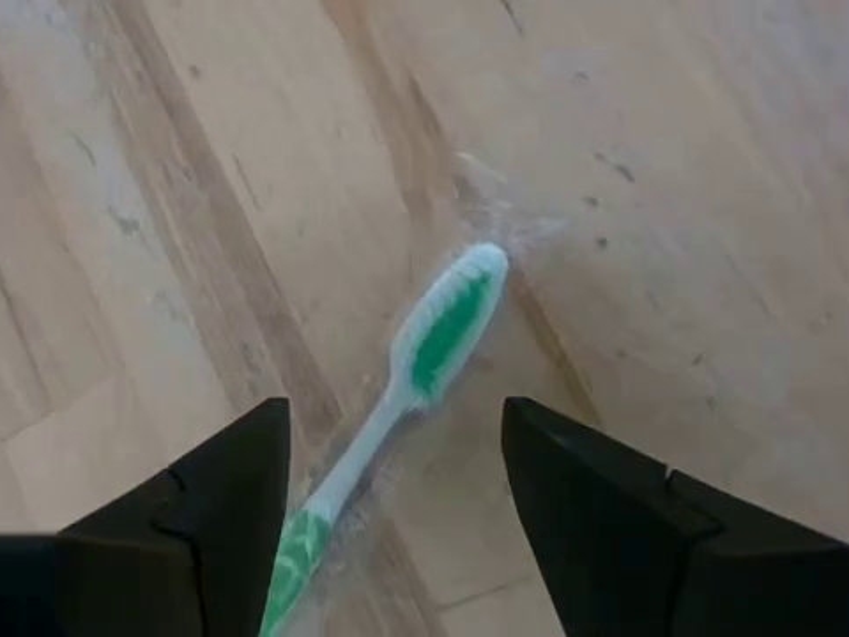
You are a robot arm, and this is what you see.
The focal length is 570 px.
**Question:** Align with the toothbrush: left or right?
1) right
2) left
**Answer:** 1) right

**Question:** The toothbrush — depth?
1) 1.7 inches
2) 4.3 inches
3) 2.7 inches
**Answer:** 2) 4.3 inches

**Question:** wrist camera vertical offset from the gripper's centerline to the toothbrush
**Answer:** up by 0.7 inches

